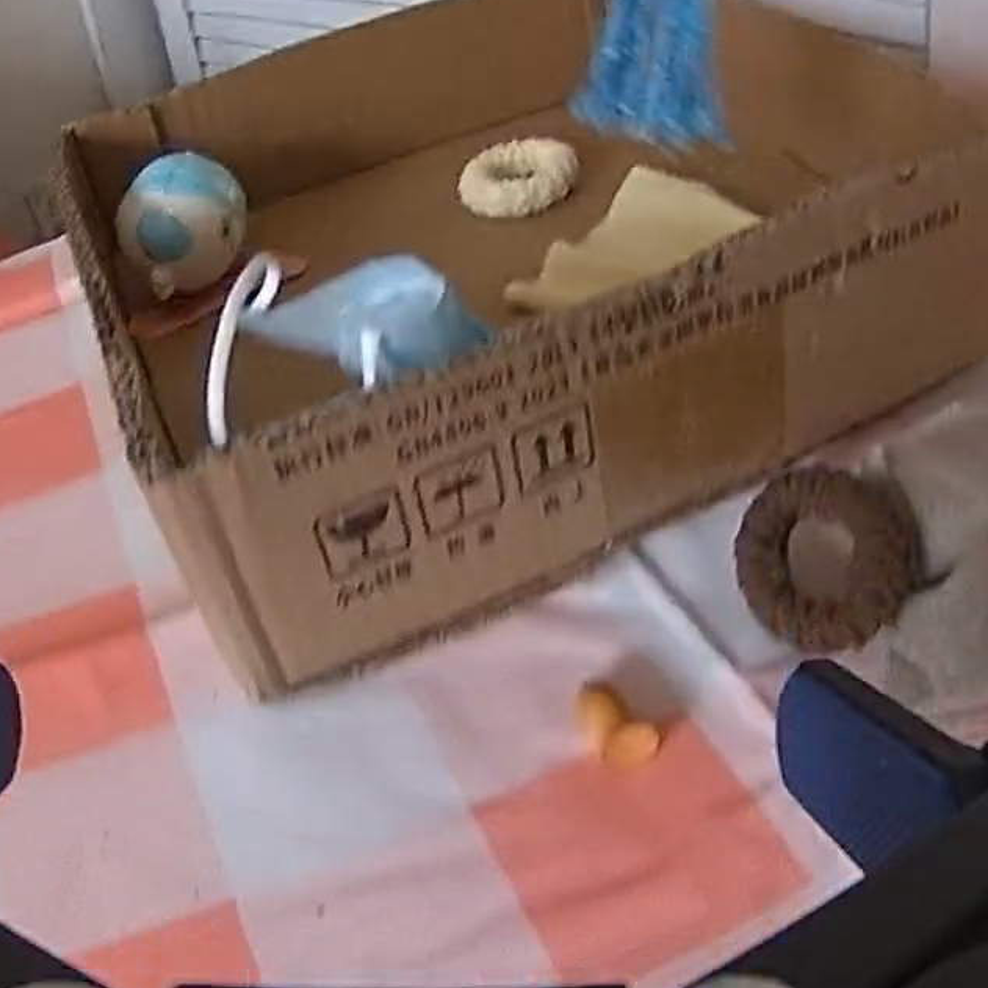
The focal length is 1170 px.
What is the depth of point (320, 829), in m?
0.251
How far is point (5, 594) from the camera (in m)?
0.329
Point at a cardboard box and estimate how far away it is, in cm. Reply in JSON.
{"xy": [354, 525], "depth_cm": 25.7}
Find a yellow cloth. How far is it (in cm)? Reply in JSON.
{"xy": [659, 219], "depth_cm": 37.2}
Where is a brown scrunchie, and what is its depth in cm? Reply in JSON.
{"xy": [885, 567], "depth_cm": 24.5}
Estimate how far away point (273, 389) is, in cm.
36.4
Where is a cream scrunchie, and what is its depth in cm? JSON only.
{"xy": [511, 177], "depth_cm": 44.0}
